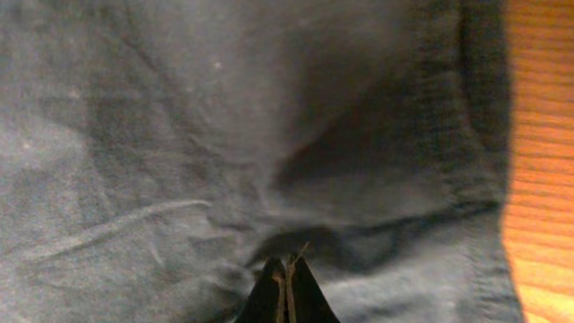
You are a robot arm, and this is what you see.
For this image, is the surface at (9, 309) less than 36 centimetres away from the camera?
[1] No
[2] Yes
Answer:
2
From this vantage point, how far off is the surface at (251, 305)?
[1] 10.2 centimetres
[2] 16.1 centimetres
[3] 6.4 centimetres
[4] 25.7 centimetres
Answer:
3
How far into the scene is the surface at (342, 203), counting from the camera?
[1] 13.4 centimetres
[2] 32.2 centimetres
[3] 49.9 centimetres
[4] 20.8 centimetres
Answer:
1
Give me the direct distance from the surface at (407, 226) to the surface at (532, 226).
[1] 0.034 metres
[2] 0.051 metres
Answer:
2
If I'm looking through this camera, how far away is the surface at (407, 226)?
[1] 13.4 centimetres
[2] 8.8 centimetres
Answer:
1
